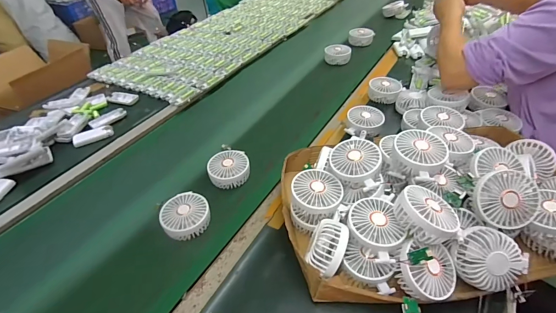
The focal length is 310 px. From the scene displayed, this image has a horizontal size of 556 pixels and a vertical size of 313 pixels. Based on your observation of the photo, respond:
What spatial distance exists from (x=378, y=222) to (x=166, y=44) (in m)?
1.042

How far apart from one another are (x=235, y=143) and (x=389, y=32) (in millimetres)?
802

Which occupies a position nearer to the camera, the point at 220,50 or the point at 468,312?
the point at 468,312

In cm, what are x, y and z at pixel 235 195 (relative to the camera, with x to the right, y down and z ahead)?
(-9.0, 8.3, 65.3)

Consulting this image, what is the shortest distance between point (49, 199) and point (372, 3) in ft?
4.571

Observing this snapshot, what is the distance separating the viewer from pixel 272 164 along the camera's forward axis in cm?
69.3

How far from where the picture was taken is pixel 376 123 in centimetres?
73.0

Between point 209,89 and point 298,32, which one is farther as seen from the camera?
point 298,32

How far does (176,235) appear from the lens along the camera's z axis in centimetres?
54.9

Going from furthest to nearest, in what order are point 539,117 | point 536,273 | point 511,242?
1. point 539,117
2. point 536,273
3. point 511,242

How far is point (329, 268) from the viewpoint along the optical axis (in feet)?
1.474

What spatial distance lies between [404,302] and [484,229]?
0.157 metres

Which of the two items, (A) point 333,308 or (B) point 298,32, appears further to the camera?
(B) point 298,32

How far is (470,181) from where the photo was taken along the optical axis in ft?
1.677

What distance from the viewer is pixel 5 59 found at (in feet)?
4.194

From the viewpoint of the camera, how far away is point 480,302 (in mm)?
467

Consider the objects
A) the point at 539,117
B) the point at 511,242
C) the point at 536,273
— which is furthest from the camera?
the point at 539,117

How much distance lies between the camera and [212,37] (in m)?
1.204

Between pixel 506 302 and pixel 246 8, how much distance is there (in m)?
1.390

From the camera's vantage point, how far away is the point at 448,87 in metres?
0.703

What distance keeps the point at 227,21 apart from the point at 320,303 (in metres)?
1.172

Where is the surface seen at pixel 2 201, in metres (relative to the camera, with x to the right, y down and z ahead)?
(-0.574, 0.094, 0.646)

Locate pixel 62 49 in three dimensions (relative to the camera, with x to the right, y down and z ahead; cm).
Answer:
(-93.8, -46.7, 135.0)
